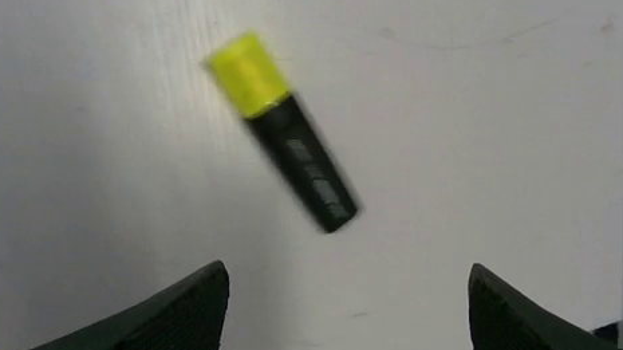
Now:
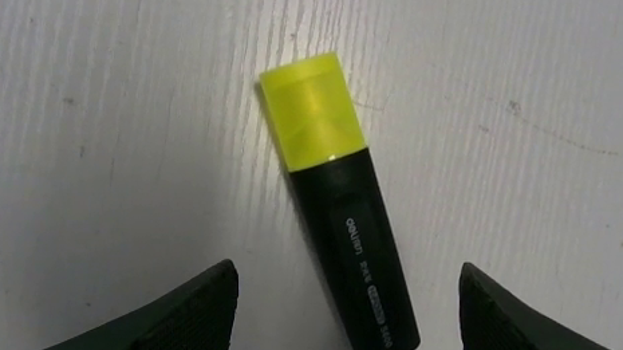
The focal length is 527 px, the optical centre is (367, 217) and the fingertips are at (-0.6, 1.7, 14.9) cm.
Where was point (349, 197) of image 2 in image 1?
[289, 125]
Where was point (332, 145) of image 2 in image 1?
[268, 94]
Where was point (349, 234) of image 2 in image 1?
[293, 149]
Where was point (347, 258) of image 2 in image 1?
[297, 166]
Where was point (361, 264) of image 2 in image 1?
[306, 168]
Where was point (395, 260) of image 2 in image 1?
[334, 157]
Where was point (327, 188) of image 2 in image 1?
[273, 123]
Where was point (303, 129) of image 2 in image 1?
[246, 88]
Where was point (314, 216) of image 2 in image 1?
[268, 143]
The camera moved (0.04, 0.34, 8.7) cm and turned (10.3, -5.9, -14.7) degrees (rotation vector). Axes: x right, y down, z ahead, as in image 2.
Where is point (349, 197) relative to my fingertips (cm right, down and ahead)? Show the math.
Match in image 1: (289, 125)
Lens distortion: small
Without the rotation = (289, 125) rotated by (-10.3, 5.9, 14.7) degrees = (357, 211)
Disparity in y = 211 − 197 = 14 px
Pixels from centre = 211 − 217 = -6 px
Depth = (focal length × move down − pixels from centre × move ahead) / disparity = (527 × 0.34 − (-6) × 8.7) / 14 = (179.18 − (-52.2)) / 14 = 231.38 / 14 = 16.5 cm
Right of the camera = (x − centre x) × depth / focal length = (349 − 367) × 16.5 / 527 = -0.6 cm
Down from the camera = (y − centre y) × depth / focal length = (197 − 217) × 16.5 / 527 = -0.6 cm
Offset = (right, down, depth) − fingertips = (-0.6, -0.6, 16.5) − (-0.6, 1.7, 14.9) = (0.0, -2.3, 1.6) cm
Between the fingers? no
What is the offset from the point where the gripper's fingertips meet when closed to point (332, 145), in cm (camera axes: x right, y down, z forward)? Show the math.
Match in image 1: (268, 94)
Lens distortion: small
Without the rotation = (268, 94) rotated by (-10.3, 5.9, 14.7) degrees = (346, 177)
Disparity in y = 177 − 145 = 32 px
Pixels from centre = 177 − 217 = -40 px
Depth = (focal length × move down − pixels from centre × move ahead) / disparity = (527 × 0.34 − (-40) × 8.7) / 32 = (179.18 − (-348)) / 32 = 527.18 / 32 = 16.5 cm
Right of the camera = (x − centre x) × depth / focal length = (332 − 367) × 16.5 / 527 = -1.1 cm
Down from the camera = (y − centre y) × depth / focal length = (145 − 217) × 16.5 / 527 = -2.3 cm
Offset = (right, down, depth) − fingertips = (-1.1, -2.3, 16.5) − (-0.6, 1.7, 14.9) = (-0.5, -4.0, 1.6) cm
Between the fingers? no
